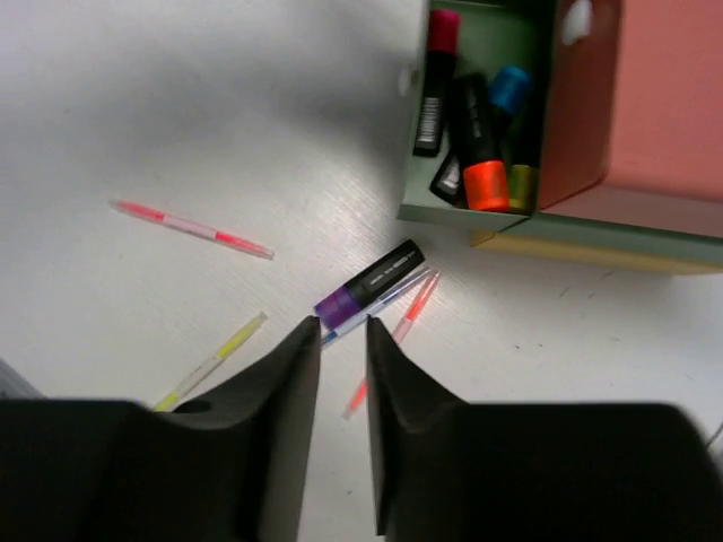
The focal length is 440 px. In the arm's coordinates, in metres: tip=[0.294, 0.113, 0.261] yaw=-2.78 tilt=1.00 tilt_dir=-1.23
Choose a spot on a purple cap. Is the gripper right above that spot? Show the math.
Purple cap: at (334, 309)
Spot straight below the gripper: (344, 327)
Error right in the picture ≈ -0.008 m
Error up in the picture ≈ 0.015 m
Picture right, in the arm's axes = (cos(yaw), sin(yaw)) = (cos(-2.78), sin(-2.78)) = (-0.935, -0.354)
Picture up, in the arm's axes = (-sin(yaw), cos(yaw)) = (0.354, -0.935)
Move = error right × picture right + error up × picture up = -0.008 × (-0.935, -0.354) + 0.015 × (0.354, -0.935) = (0.013, -0.011) m
Goal = tip + move = (0.294, 0.113) + (0.013, -0.011) = (0.307, 0.102) m
Distance to move = √(0.013² + (-0.011)²) = 0.017 m
Lined up (within 0.02 m)? 0.017 < 0.02, so yes
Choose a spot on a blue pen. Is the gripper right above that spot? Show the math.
Blue pen: at (418, 276)
Spot straight below the gripper: (344, 327)
Error right in the picture ≈ 0.065 m
Error up in the picture ≈ 0.046 m
Picture right, in the arm's axes = (cos(yaw), sin(yaw)) = (cos(-2.78), sin(-2.78)) = (-0.935, -0.354)
Picture up, in the arm's axes = (-sin(yaw), cos(yaw)) = (0.354, -0.935)
Move = error right × picture right + error up × picture up = 0.065 × (-0.935, -0.354) + 0.046 × (0.354, -0.935) = (-0.044, -0.066) m
Goal = tip + move = (0.294, 0.113) + (-0.044, -0.066) = (0.250, 0.047) m
Distance to move = √((-0.044)² + (-0.066)²) = 0.079 m
Lined up (within 0.02 m)? 0.079 ≥ 0.02, so no
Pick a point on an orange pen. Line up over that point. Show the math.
Orange pen: at (404, 324)
Spot straight below the gripper: (344, 327)
Error right in the picture ≈ 0.053 m
Error up in the picture ≈ 0.002 m
Picture right, in the arm's axes = (cos(yaw), sin(yaw)) = (cos(-2.78), sin(-2.78)) = (-0.935, -0.354)
Picture up, in the arm's axes = (-sin(yaw), cos(yaw)) = (0.354, -0.935)
Move = error right × picture right + error up × picture up = 0.053 × (-0.935, -0.354) + 0.002 × (0.354, -0.935) = (-0.049, -0.021) m
Goal = tip + move = (0.294, 0.113) + (-0.049, -0.021) = (0.245, 0.092) m
Distance to move = √((-0.049)² + (-0.021)²) = 0.053 m
Lined up before moving (within 0.02 m)? 0.053 ≥ 0.02, so no
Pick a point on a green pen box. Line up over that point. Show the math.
Green pen box: at (503, 33)
Spot straight below the gripper: (344, 327)
Error right in the picture ≈ 0.119 m
Error up in the picture ≈ 0.224 m
Picture right, in the arm's axes = (cos(yaw), sin(yaw)) = (cos(-2.78), sin(-2.78)) = (-0.935, -0.354)
Picture up, in the arm's axes = (-sin(yaw), cos(yaw)) = (0.354, -0.935)
Move = error right × picture right + error up × picture up = 0.119 × (-0.935, -0.354) + 0.224 × (0.354, -0.935) = (-0.032, -0.252) m
Goal = tip + move = (0.294, 0.113) + (-0.032, -0.252) = (0.262, -0.139) m
Distance to move = √((-0.032)² + (-0.252)²) = 0.254 m
Lined up before moving (within 0.02 m)? 0.254 ≥ 0.02, so no
